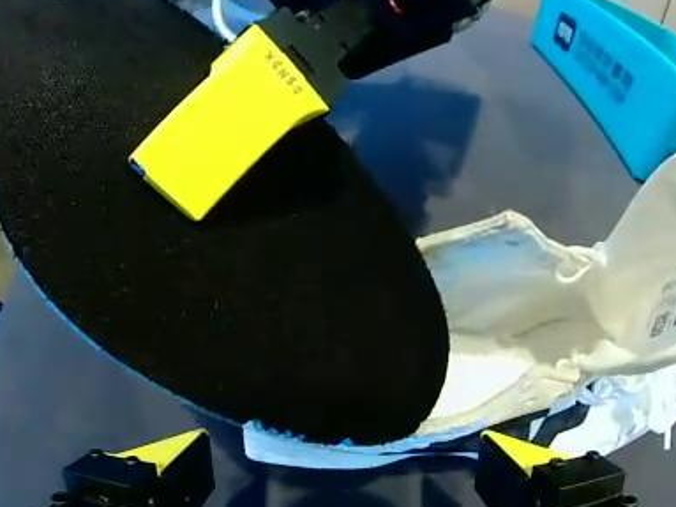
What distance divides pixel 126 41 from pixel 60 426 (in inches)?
9.74

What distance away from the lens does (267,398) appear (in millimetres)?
77

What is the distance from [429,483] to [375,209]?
0.153m

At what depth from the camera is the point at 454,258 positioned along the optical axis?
13.8 centimetres

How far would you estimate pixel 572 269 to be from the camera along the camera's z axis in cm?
12.6

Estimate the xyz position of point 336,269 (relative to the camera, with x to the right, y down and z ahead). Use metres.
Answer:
(0.000, 0.004, 0.095)

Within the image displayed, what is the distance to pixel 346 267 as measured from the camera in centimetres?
9.7

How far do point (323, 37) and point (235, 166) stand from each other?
41 mm

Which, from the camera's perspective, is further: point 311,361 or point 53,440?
point 53,440

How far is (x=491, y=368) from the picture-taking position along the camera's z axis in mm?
192

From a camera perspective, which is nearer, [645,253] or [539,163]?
[645,253]

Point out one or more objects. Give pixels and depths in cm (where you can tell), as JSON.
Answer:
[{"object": "insole", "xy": [154, 271], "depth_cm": 6.8}, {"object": "shoe", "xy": [586, 310]}]

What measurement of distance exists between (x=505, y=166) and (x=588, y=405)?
0.777ft

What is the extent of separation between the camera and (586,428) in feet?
0.439

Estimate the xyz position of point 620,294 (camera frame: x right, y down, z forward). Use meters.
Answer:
(0.107, 0.012, 0.111)

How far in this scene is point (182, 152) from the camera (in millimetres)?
71

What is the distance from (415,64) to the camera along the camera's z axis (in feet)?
1.417

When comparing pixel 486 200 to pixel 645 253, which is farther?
pixel 486 200
